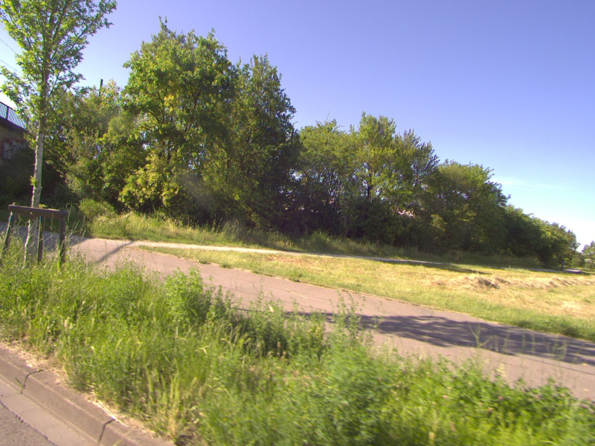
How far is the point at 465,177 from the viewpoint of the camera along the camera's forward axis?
4174 cm

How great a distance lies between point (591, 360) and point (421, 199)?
29.4 m

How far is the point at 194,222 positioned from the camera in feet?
63.0

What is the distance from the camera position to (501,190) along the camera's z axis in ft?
146

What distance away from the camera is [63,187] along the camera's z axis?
1881 cm

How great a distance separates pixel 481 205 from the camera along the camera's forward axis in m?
39.5

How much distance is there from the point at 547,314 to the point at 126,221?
1572 cm

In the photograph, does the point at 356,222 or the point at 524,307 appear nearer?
the point at 524,307

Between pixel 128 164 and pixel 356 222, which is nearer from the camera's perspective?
pixel 128 164

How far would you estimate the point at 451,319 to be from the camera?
6.86m

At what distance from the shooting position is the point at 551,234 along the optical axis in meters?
52.4

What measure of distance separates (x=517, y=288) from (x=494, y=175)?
32351 millimetres

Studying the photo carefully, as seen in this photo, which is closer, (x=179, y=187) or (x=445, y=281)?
(x=445, y=281)

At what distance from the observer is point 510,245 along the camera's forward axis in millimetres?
48935

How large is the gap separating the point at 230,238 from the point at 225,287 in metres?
10.4

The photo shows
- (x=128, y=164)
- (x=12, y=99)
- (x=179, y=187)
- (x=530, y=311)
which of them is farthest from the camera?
(x=128, y=164)

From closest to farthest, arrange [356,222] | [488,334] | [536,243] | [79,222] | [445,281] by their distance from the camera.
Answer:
[488,334] → [445,281] → [79,222] → [356,222] → [536,243]

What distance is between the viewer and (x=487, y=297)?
10043 millimetres

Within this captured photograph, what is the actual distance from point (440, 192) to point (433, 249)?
10.5 m

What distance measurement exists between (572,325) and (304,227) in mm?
19573

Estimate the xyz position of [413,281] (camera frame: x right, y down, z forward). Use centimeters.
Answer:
(363, 179, 1177)

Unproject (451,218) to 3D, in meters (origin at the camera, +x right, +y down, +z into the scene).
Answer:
(13.16, -0.36, 32.47)

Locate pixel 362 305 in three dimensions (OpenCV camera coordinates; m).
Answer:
(1.25, 1.55, 7.18)
